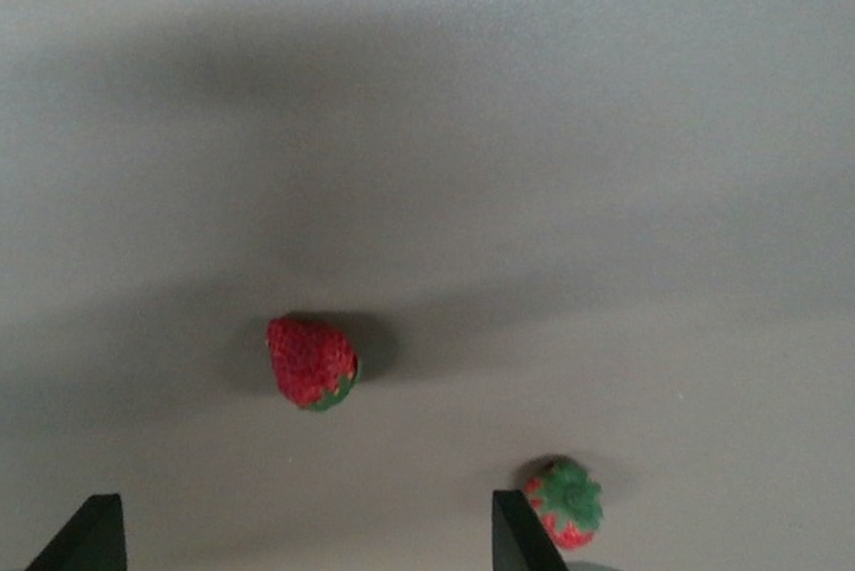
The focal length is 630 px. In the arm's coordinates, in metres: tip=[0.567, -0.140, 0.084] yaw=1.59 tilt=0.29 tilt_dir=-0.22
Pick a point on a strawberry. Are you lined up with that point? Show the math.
Strawberry: at (312, 356)
Where the gripper would land: (334, 351)
Gap right in the image ≈ -0.009 m
Gap up in the image ≈ -0.002 m
Image right, in the arm's axes = (cos(yaw), sin(yaw)) = (cos(1.59), sin(1.59)) = (-0.019, 1.000)
Image up, in the arm's axes = (-sin(yaw), cos(yaw)) = (-1.000, -0.019)
Move = gap right × image right + gap up × image up = -0.009 × (-0.019, 1.000) + (-0.002) × (-1.000, -0.019) = (0.002, -0.009) m
Goal = tip + move = (0.567, -0.140) + (0.002, -0.009) = (0.569, -0.149) m
Distance to move = √(0.002² + (-0.009)²) = 0.009 m
Lined up (within 0.02 m)? 0.009 < 0.02, so yes
